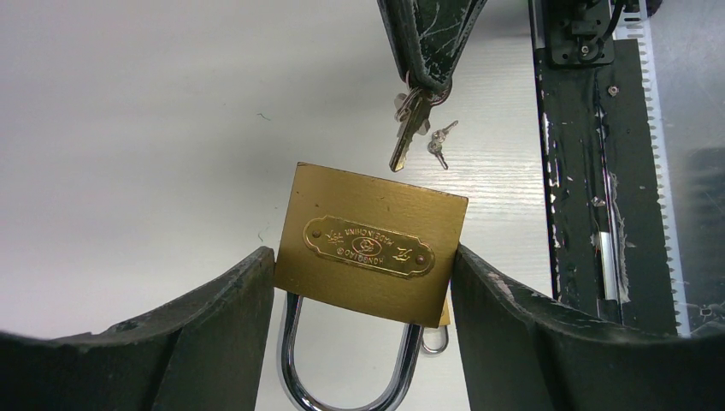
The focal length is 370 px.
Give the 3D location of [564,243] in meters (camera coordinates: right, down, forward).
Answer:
(0.206, 0.039, 0.386)

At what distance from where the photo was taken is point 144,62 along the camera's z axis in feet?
1.431

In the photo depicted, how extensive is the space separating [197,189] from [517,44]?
399 millimetres

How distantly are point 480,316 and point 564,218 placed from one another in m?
0.331

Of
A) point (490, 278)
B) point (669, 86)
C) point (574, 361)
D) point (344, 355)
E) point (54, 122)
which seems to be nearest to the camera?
point (574, 361)

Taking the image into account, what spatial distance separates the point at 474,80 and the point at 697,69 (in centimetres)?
24.4

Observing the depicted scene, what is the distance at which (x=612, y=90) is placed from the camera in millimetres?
404

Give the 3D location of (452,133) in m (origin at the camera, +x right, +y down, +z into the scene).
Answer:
(0.093, -0.081, 0.408)

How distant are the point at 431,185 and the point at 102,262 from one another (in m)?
0.371

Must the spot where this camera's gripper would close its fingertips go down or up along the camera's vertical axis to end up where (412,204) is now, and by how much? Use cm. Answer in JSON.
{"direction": "up", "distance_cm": 1.9}

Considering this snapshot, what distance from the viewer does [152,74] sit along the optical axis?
17.06 inches

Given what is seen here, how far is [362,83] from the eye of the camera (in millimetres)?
421

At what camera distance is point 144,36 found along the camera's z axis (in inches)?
17.37

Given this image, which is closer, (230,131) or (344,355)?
(344,355)

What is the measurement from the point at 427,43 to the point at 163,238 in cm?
38.3

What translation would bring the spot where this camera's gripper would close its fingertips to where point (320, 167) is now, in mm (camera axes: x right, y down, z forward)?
(-16, -33, -13)

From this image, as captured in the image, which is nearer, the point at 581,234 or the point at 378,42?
the point at 581,234

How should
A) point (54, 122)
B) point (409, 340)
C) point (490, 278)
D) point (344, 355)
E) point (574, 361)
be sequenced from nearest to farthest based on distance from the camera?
point (574, 361) < point (490, 278) < point (409, 340) < point (344, 355) < point (54, 122)

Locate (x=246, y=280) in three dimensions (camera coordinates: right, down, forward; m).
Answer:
(-0.036, 0.022, 0.109)

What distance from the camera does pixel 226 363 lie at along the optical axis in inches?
3.71

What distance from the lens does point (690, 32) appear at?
0.412 meters

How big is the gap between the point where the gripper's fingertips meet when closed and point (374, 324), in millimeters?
255

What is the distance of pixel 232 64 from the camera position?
16.97 inches

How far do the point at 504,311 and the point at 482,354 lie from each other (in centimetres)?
2.5

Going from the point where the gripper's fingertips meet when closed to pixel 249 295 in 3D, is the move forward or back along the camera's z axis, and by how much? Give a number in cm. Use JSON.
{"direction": "back", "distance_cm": 3.8}

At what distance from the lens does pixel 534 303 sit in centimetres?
8.9

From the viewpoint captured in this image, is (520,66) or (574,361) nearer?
(574,361)
